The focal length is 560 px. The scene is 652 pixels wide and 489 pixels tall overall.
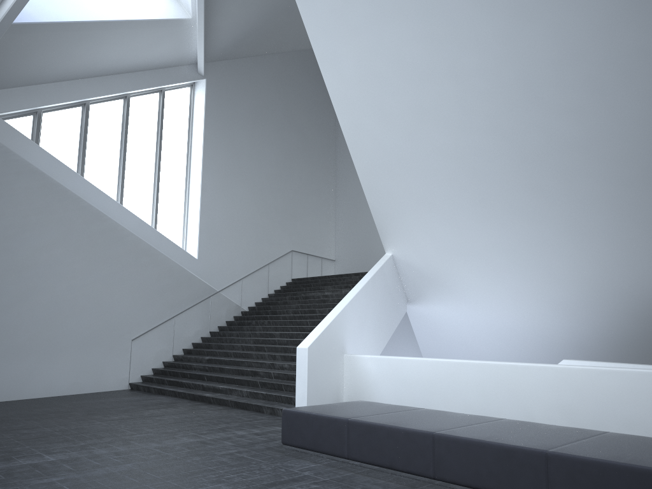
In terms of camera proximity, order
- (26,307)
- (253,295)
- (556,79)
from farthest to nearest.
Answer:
(253,295), (26,307), (556,79)

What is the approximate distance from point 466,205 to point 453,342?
645 centimetres

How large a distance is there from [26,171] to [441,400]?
402 inches

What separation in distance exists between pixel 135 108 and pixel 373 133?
25.9ft

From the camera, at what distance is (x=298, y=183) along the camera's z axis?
889 inches

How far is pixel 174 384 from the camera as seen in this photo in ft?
45.5

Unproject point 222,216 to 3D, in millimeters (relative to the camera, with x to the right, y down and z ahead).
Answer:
(-3381, -926, 18451)

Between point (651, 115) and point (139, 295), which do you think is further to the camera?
point (139, 295)

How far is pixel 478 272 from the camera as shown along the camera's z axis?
13.6 meters

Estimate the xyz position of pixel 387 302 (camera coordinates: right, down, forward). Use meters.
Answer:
(1.63, 1.54, 14.97)

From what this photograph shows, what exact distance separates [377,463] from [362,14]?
7.58 m

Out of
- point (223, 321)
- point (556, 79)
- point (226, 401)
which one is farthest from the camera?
point (223, 321)

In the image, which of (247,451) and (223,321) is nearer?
(247,451)

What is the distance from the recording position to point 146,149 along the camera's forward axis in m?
16.6

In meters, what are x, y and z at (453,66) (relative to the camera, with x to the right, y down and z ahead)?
(2.17, -3.03, 9.61)

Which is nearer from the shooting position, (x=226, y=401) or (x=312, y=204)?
(x=226, y=401)

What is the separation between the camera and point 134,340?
15035 millimetres

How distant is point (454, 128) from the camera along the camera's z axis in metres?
10.7

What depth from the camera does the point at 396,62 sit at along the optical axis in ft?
34.0

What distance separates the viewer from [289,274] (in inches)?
850

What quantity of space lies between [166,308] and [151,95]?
6.39m

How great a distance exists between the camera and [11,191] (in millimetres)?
12403

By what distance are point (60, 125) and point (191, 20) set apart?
4431 millimetres
